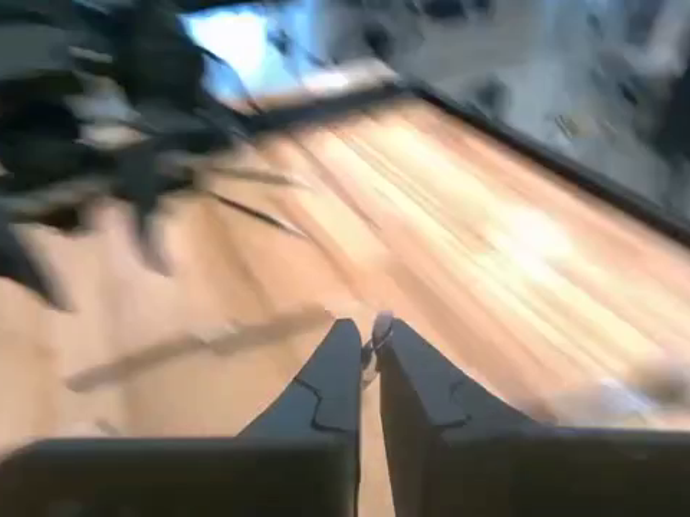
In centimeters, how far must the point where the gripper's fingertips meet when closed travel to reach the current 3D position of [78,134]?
24.6

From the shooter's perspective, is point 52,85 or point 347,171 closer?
point 52,85

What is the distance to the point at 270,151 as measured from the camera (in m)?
0.64

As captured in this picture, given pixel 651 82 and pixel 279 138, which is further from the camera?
pixel 651 82

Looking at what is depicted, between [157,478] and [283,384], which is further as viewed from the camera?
[283,384]

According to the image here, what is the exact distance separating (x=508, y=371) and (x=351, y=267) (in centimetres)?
16.9

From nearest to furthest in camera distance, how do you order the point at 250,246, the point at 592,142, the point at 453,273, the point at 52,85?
1. the point at 52,85
2. the point at 453,273
3. the point at 250,246
4. the point at 592,142

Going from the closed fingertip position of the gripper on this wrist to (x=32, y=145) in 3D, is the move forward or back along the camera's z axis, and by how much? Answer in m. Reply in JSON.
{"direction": "forward", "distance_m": 0.144}

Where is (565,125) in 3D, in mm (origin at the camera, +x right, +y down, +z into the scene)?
(1100, -664, 2388)

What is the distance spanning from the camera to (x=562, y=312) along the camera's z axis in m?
0.41

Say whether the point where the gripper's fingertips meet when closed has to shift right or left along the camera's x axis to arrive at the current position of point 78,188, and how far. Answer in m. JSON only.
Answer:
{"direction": "left", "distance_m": 0.164}

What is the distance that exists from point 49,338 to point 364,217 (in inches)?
12.85

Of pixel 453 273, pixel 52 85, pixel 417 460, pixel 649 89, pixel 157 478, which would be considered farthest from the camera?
pixel 649 89

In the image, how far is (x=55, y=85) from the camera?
242mm

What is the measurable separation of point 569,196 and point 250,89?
0.51m

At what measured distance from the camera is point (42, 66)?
0.23 metres

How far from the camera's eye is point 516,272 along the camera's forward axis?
44.9 centimetres

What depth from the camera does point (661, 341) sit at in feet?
1.26

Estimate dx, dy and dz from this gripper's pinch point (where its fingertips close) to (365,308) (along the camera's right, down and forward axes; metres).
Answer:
(0.013, 0.025, 0.306)

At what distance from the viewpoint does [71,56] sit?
24.1 cm

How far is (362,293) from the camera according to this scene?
1.409ft

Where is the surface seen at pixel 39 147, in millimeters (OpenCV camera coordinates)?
(-173, -63, 255)

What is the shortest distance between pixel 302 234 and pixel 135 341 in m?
0.20

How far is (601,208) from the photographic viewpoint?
522 mm

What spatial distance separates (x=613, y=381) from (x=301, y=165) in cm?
41.6

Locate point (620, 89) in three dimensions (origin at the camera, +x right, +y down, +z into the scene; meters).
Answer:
(1.507, -0.926, 2.630)

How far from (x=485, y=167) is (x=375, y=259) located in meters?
0.23
